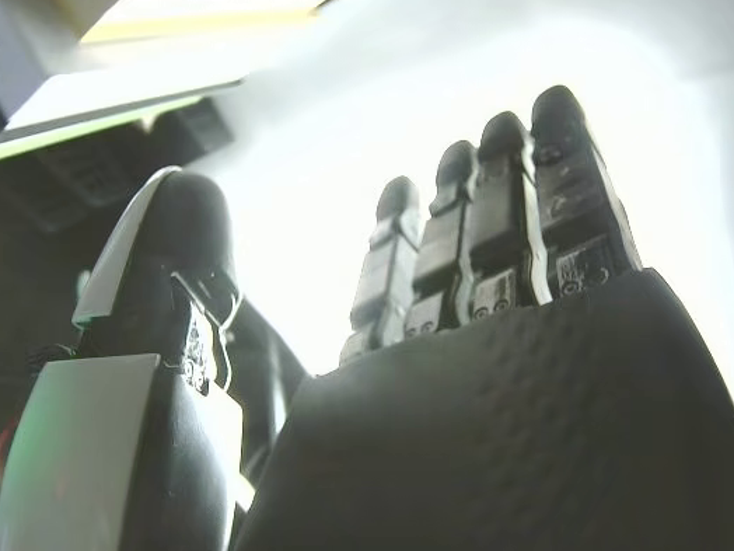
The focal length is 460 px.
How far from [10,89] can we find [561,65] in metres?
0.375

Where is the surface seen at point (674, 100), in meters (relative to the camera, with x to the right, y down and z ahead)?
(0.245, -0.140, 0.354)

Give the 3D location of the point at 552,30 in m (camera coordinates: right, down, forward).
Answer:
(0.152, -0.201, 0.370)

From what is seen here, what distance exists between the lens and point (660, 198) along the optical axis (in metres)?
0.398

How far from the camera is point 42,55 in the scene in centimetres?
16.4

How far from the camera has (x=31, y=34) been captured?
0.532 ft

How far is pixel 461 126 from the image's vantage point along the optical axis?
17.78 inches

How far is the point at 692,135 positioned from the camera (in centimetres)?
36.0

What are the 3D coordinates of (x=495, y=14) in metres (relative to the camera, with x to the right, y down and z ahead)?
(0.109, -0.221, 0.385)

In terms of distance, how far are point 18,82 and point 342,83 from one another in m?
0.359

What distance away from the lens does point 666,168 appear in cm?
38.3

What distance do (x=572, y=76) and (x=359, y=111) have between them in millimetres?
216

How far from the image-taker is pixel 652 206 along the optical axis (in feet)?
1.331

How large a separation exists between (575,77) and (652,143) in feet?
0.282

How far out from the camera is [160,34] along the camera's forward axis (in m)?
0.201

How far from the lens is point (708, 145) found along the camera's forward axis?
35.8 cm

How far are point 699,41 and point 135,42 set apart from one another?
37.5 centimetres

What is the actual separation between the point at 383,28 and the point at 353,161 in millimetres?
146
